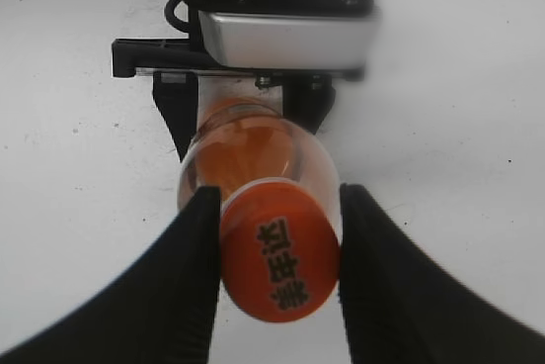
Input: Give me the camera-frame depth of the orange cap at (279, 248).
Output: Around 0.102 m.
